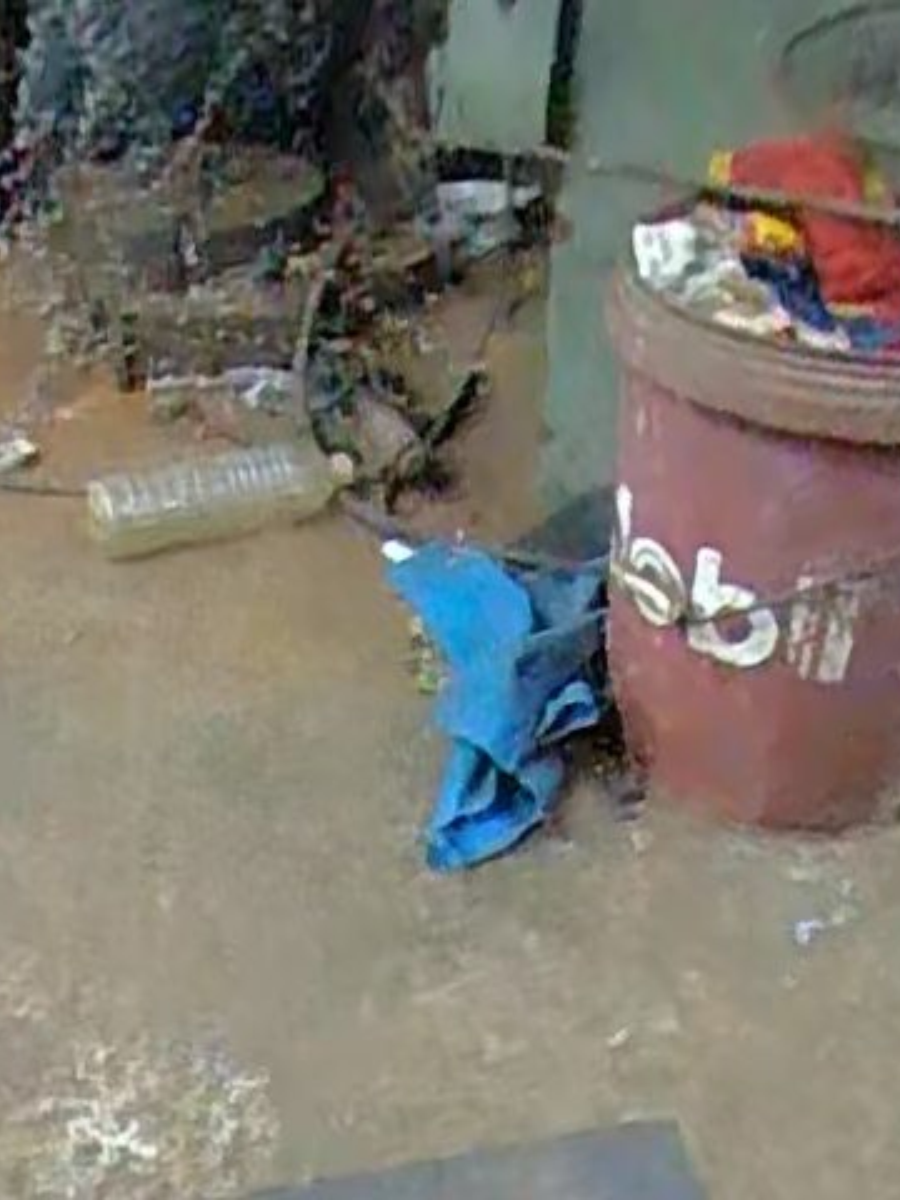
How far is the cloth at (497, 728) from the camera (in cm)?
124.2
